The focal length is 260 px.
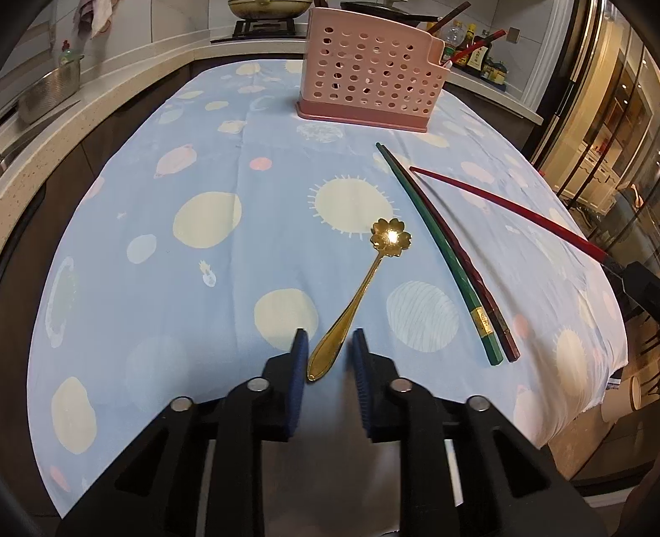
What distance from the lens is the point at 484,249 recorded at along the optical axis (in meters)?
0.187

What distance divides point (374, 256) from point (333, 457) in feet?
0.393

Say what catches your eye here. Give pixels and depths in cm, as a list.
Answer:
- gold spoon [362,290]: 14.8 cm
- pink basket [371,72]: 23.3 cm
- clothed worktop [161,256]: 13.9 cm

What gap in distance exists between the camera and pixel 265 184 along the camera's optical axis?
18.9cm

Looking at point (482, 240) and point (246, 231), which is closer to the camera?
point (246, 231)

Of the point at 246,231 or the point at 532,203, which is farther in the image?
the point at 532,203

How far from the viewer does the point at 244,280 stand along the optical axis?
5.53 inches

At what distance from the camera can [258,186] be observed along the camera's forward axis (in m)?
0.187

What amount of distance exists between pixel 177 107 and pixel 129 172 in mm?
175

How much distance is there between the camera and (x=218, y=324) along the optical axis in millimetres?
123

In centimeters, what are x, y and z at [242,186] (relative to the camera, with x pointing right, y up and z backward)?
(-6.8, 6.4, -18.5)

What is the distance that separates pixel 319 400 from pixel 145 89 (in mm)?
591

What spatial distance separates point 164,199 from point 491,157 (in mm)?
424

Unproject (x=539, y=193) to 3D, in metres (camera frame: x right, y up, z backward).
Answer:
(0.335, 0.120, -0.297)

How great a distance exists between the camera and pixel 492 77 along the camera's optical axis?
771mm

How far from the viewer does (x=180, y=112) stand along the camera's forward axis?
265mm

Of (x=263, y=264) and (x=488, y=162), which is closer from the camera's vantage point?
(x=263, y=264)

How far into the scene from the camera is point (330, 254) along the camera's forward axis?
160mm
